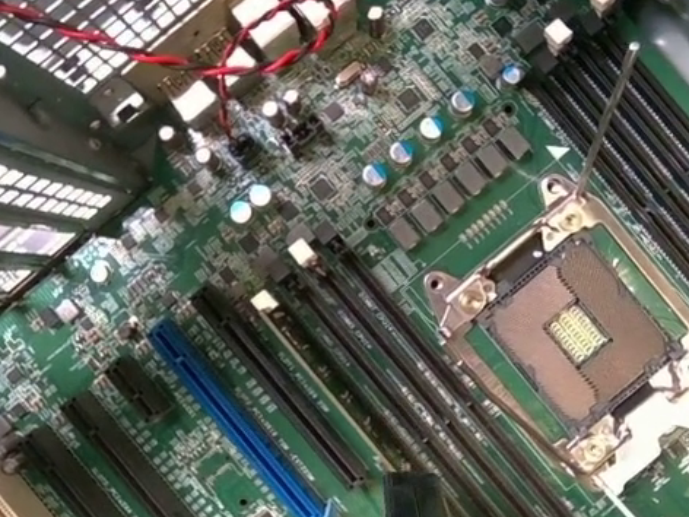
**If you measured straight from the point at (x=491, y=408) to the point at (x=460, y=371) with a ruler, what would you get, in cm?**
1.8 centimeters

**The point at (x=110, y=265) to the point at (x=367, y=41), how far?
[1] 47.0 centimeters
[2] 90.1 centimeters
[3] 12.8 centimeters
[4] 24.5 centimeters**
3

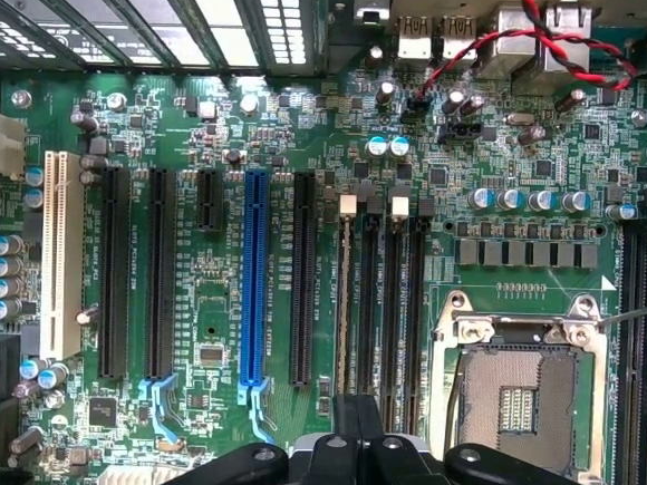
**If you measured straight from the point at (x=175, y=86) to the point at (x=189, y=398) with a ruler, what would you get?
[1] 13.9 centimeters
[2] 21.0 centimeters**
1

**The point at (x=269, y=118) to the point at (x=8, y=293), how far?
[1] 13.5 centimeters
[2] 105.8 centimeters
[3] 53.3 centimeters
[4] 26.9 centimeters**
1

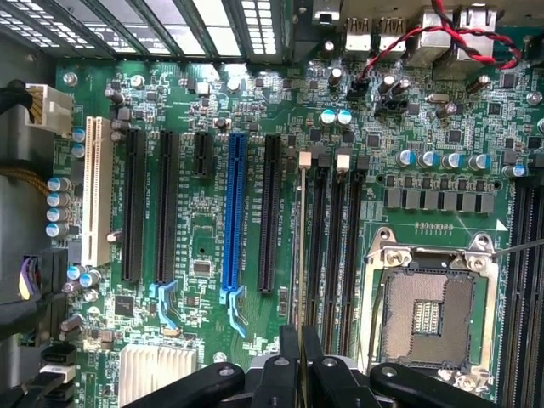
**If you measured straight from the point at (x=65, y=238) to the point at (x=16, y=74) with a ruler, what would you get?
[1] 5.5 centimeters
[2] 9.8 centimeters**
2

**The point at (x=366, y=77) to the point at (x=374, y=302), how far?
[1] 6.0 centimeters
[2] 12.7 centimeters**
2

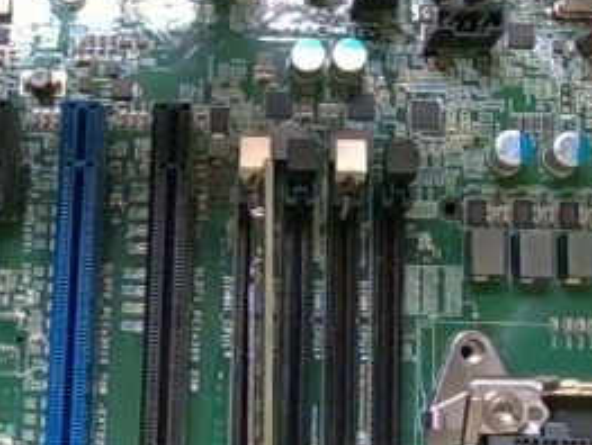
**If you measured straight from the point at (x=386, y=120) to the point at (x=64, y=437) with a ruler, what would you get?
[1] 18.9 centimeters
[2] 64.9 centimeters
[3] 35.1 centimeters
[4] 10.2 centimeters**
4

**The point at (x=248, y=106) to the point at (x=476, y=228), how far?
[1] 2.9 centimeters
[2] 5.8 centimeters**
2

